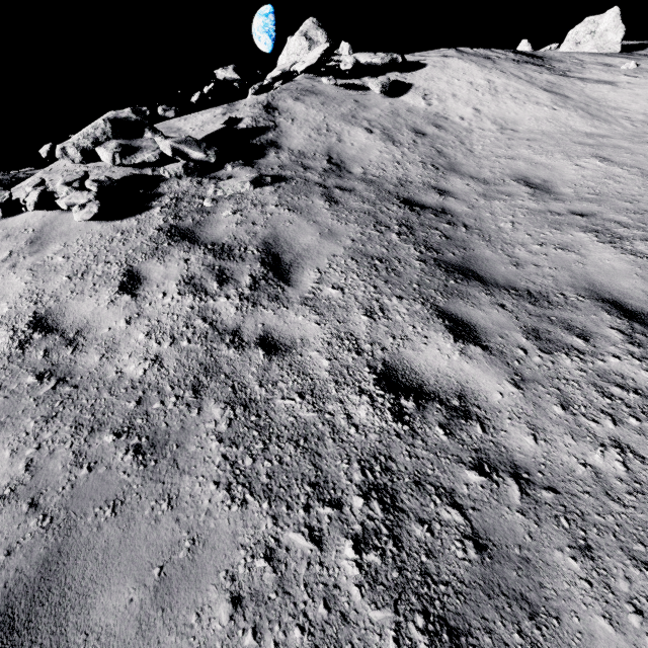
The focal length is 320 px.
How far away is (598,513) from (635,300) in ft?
9.41

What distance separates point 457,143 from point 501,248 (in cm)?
520

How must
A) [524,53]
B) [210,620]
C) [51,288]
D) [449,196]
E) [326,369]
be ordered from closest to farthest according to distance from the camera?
[210,620] < [326,369] < [51,288] < [449,196] < [524,53]

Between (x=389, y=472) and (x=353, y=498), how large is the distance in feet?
1.09

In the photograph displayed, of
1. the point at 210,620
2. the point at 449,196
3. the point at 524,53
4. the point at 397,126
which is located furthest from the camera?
the point at 524,53

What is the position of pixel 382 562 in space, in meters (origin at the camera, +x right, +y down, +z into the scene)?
(0.35, 1.44, 1.96)

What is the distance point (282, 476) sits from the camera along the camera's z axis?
240 cm

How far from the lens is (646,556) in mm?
1956

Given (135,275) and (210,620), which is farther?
(135,275)

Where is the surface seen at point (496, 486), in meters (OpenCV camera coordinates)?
(1.23, 1.16, 2.31)

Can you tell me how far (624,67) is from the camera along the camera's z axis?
12.7 m

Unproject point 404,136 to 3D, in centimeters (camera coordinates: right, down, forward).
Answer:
(212, -494, 852)

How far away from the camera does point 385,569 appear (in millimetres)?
1934

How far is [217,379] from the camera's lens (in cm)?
315

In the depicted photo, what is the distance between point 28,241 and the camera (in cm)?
529

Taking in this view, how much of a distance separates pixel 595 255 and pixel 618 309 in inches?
50.1

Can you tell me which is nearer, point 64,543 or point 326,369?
point 64,543

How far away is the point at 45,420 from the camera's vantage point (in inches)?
112

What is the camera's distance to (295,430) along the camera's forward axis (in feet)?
8.88

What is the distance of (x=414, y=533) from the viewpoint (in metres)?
2.08

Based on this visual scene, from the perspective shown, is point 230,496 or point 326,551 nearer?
point 326,551

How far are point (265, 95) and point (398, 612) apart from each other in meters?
12.3

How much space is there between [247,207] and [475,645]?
5799mm
